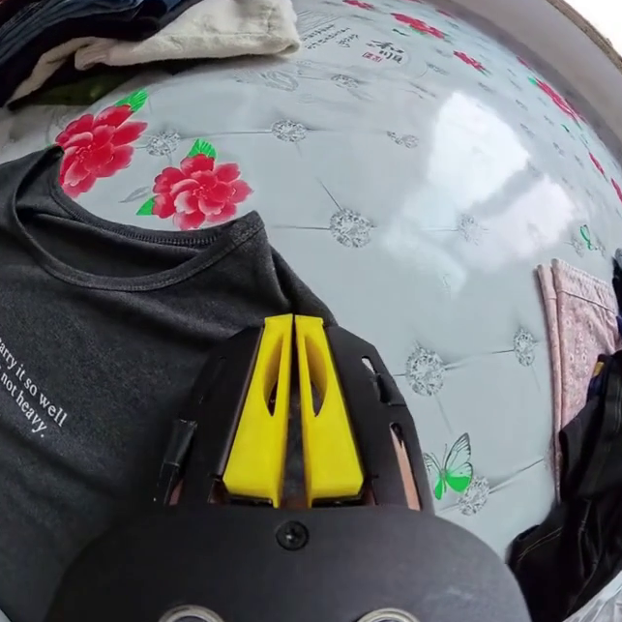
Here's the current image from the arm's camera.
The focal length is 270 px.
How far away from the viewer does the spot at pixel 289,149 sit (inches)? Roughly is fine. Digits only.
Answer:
9
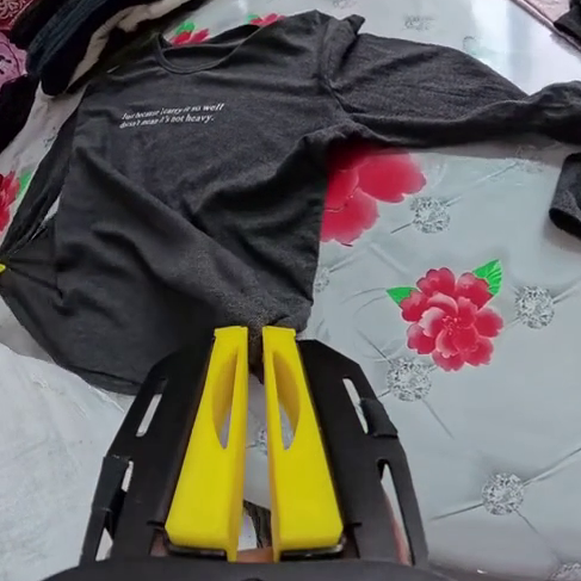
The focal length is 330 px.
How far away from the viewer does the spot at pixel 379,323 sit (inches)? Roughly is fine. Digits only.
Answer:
10
